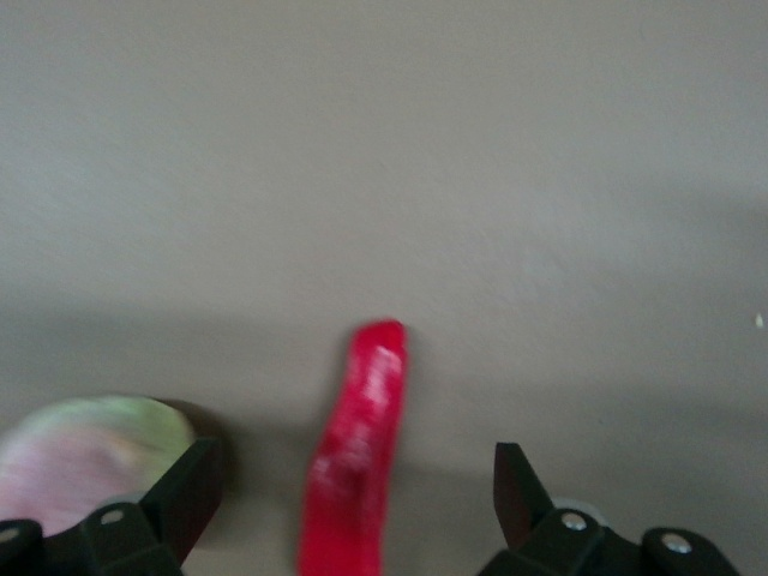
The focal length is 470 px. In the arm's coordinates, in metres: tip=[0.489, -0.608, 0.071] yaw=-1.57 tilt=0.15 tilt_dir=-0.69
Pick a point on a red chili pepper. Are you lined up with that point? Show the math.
Red chili pepper: pixel (357, 450)
Spot straight below the gripper: (355, 435)
Offset right in the image ~ 0.000 m
Offset up in the image ~ -0.007 m
Image right, in the arm's axes = (cos(yaw), sin(yaw)) = (cos(-1.57), sin(-1.57)) = (0.001, -1.000)
Image up, in the arm's axes = (-sin(yaw), cos(yaw)) = (1.000, 0.001)
Move = offset right * image right + offset up * image up = 0.000 * (0.001, -1.000) + (-0.007) * (1.000, 0.001) = (-0.007, 0.000) m
Goal = tip + move = (0.489, -0.608) + (-0.007, 0.000) = (0.482, -0.608) m
Length of the move = sqrt((-0.007)**2 + 0.000**2) = 0.007 m
Lined up (within 0.02 m)? 0.007 < 0.02, so yes
